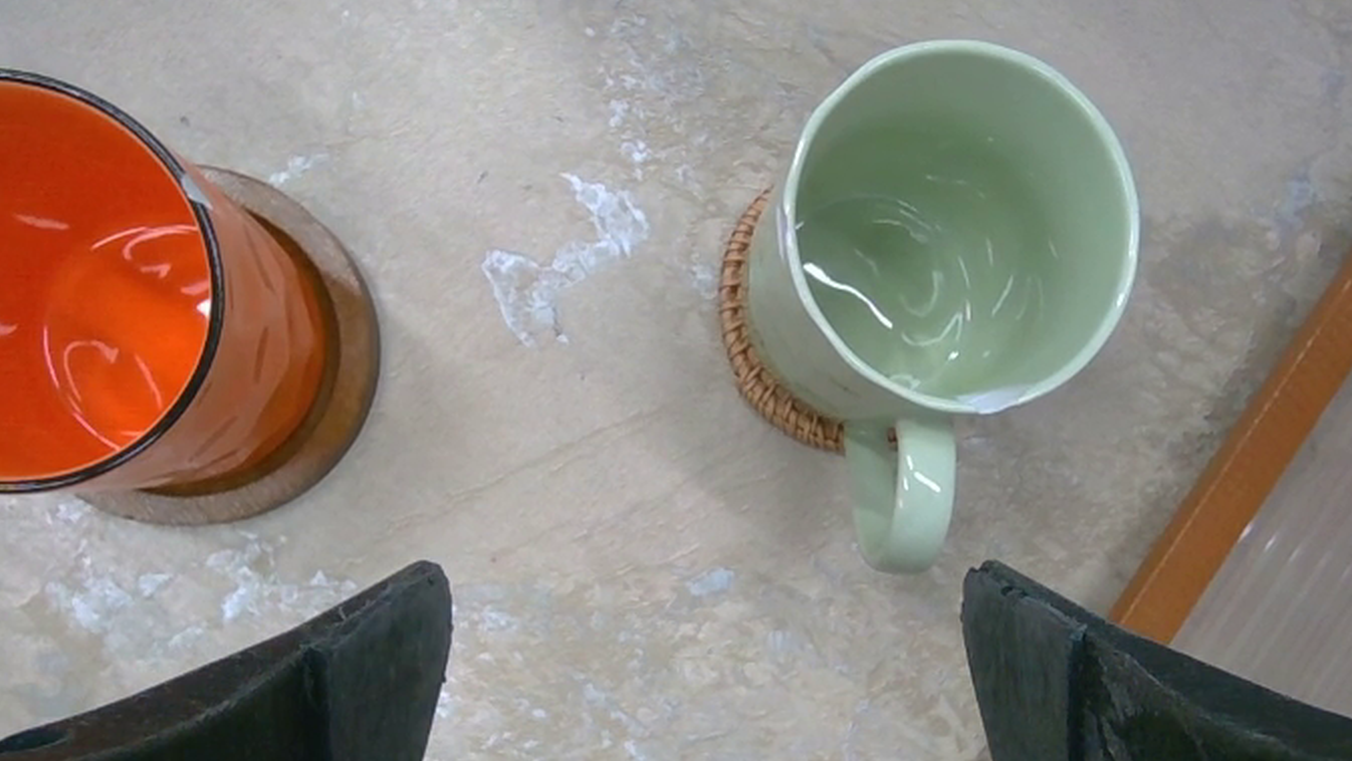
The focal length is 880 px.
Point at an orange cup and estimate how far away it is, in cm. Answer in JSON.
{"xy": [87, 336], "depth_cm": 25.3}
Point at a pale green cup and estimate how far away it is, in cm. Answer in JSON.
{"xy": [945, 239], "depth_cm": 27.9}
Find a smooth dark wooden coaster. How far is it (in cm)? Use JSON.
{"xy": [234, 496], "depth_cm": 26.5}
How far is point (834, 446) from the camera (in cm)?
29.2
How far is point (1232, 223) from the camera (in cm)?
31.5
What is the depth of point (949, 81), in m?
0.212
